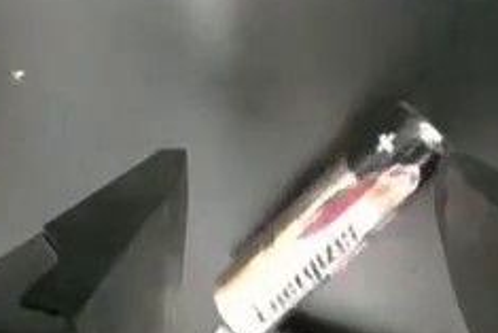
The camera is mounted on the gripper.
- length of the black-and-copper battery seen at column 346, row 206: 4.9 centimeters.
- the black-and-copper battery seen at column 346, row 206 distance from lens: 11.5 centimeters.
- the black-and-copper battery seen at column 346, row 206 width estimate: 1.3 centimeters.
